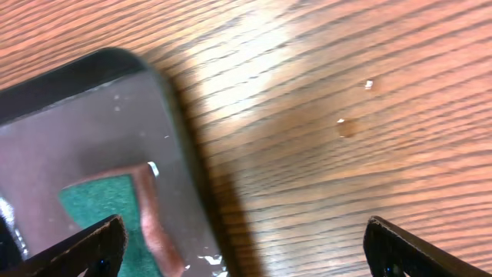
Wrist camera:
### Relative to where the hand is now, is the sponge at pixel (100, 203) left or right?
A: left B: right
A

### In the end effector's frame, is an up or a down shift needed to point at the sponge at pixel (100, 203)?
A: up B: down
B

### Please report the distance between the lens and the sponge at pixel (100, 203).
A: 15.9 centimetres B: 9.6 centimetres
A

